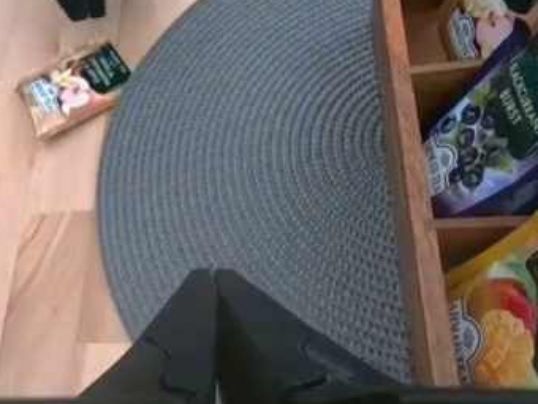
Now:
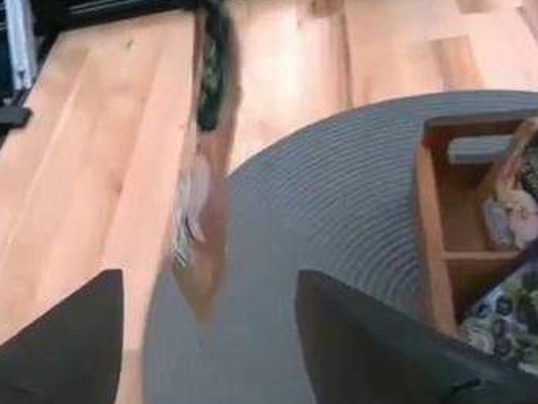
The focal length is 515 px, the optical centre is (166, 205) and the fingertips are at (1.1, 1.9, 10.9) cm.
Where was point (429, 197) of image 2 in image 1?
[393, 13]
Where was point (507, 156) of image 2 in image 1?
out of view
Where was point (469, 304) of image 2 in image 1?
[433, 122]
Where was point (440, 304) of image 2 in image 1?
[406, 123]
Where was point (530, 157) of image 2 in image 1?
out of view
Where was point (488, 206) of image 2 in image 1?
[453, 21]
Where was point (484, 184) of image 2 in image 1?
out of view
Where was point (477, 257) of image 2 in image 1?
[443, 68]
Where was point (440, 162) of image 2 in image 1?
out of view
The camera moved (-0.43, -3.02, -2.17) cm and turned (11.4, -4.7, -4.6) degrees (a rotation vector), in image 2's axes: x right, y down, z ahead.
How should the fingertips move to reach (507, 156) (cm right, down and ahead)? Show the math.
In image 1: out of view, so can't triangulate
Depth ~ 27.2 cm
Right of the camera ~ 18.2 cm
Down from the camera ~ -2.6 cm
From the fingertips = (right, down, depth) - fingertips = (18.2, -2.6, 27.2) - (1.1, 1.9, 10.9) = (17.1, -4.5, 16.3) cm
If I closed now, would that point be between the fingertips? no
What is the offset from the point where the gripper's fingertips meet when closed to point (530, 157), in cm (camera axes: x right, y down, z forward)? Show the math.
In image 1: out of view, so can't triangulate
Depth ~ 25.3 cm
Right of the camera ~ 18.2 cm
Down from the camera ~ -2.4 cm
From the fingertips = (right, down, depth) - fingertips = (18.2, -2.4, 25.3) - (1.1, 1.9, 10.9) = (17.1, -4.3, 14.4) cm
If I closed now, would that point be between the fingertips? no
